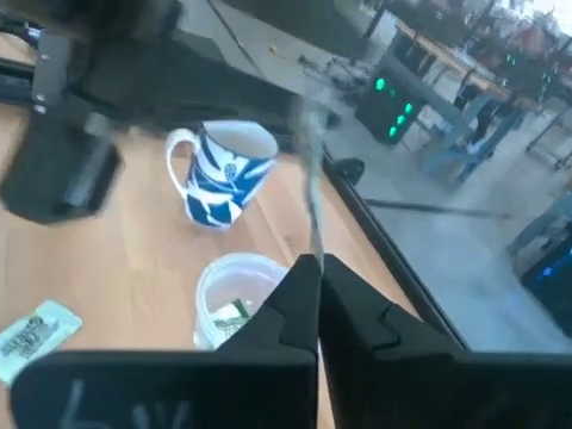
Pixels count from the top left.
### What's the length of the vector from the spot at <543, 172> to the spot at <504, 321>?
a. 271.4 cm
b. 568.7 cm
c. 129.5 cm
c

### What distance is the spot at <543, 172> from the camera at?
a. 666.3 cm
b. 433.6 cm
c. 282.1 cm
c

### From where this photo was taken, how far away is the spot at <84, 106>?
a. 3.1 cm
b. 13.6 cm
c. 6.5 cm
b

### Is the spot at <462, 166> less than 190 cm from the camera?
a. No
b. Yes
a

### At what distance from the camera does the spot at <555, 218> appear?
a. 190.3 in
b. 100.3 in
b

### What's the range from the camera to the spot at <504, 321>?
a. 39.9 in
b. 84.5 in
b

